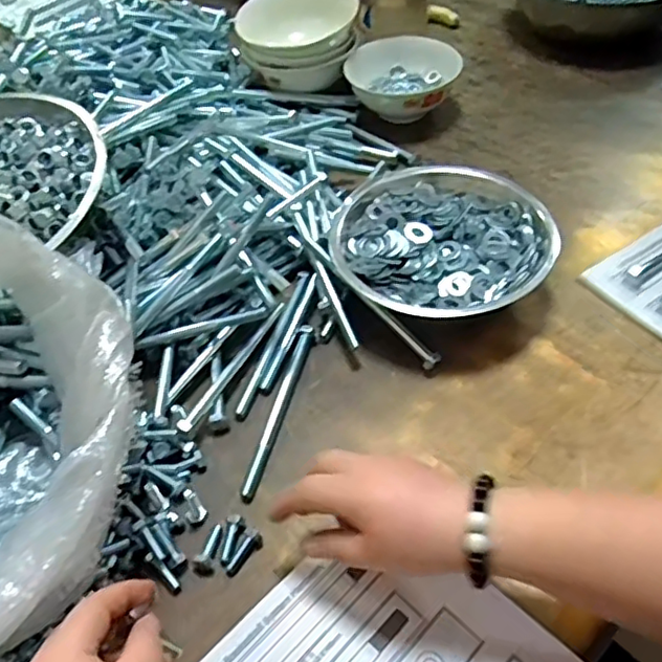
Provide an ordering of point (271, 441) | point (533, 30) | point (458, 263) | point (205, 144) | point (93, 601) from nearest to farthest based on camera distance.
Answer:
point (93, 601)
point (271, 441)
point (458, 263)
point (205, 144)
point (533, 30)

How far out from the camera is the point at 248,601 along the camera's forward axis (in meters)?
0.411

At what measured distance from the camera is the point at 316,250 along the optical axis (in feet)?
1.822

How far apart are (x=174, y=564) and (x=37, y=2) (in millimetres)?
1058

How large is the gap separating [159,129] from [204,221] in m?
0.218

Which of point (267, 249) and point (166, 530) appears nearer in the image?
point (166, 530)

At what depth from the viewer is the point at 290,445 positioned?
0.482m

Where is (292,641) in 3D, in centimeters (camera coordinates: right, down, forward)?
(-2.3, 18.6, 38.5)

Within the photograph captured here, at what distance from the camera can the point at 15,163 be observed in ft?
1.916

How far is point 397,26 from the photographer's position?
0.811 metres

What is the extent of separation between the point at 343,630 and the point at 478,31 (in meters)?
0.814

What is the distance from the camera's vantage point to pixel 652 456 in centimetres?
44.9

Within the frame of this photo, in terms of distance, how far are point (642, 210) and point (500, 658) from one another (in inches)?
17.71

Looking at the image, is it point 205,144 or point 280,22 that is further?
point 280,22

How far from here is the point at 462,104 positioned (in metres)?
0.771

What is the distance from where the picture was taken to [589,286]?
0.561 m

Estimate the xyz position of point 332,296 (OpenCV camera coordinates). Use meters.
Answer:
(0.001, -0.029, 0.538)

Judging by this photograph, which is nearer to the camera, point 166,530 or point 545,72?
point 166,530

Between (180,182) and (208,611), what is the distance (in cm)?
36.0

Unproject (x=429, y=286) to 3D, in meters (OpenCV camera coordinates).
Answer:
(0.085, -0.038, 0.548)

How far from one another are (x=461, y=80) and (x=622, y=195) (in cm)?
27.1

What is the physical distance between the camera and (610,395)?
1.610ft

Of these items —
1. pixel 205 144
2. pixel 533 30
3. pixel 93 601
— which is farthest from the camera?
pixel 533 30
